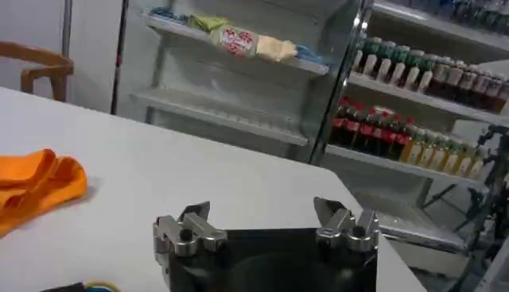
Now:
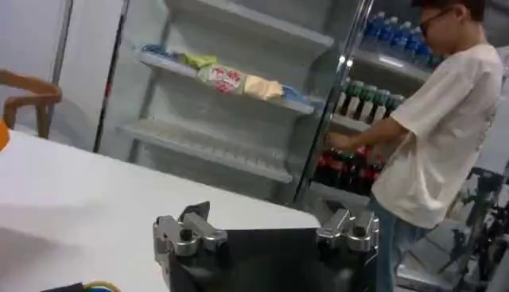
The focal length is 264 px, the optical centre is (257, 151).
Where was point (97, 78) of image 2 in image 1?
[106, 47]
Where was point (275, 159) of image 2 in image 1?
[289, 122]
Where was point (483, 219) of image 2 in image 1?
[503, 178]
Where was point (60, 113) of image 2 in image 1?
[74, 86]
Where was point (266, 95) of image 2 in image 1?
[280, 56]
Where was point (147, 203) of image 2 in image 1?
[170, 159]
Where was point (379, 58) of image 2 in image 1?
[400, 11]
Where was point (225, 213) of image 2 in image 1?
[246, 169]
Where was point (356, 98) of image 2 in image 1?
[373, 56]
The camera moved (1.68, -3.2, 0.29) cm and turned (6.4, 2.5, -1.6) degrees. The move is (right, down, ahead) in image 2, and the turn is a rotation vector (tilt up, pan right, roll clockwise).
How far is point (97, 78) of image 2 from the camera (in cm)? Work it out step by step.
Match in image 1: (106, 47)
Lens distortion: small
Without the rotation = (106, 47) rotated by (-6.4, -2.5, 1.6) degrees = (99, 73)
Shift in y = 73 − 78 = -5 px, too small to triangulate
Estimated depth ≈ 175.7 cm
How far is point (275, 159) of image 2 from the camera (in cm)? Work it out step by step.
Match in image 1: (289, 122)
Lens distortion: small
Without the rotation = (289, 122) rotated by (-6.4, -2.5, 1.6) degrees = (278, 152)
Shift in y = 152 − 159 = -7 px, too small to triangulate
Estimated depth ≈ 162.1 cm
